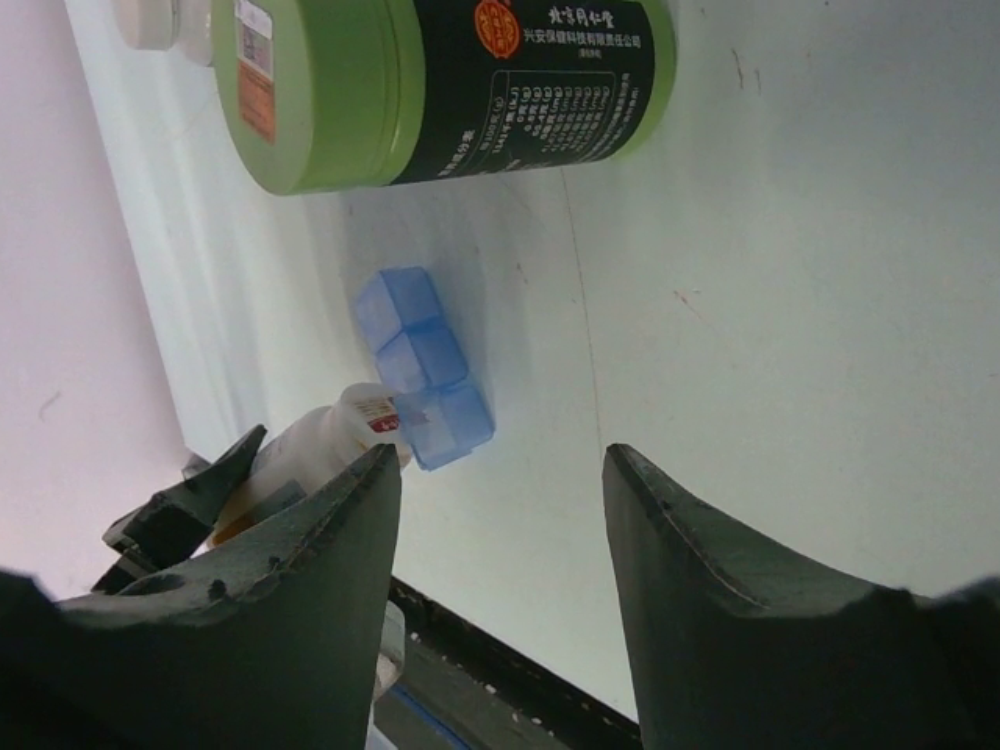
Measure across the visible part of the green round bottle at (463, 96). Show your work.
Physical size ≈ 11.3 cm
Edges: (221, 96), (667, 96)
Size in pixels = 667 − 221 = 446 px
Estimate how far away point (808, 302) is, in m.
0.169
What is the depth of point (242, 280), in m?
0.487
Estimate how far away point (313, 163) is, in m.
0.131
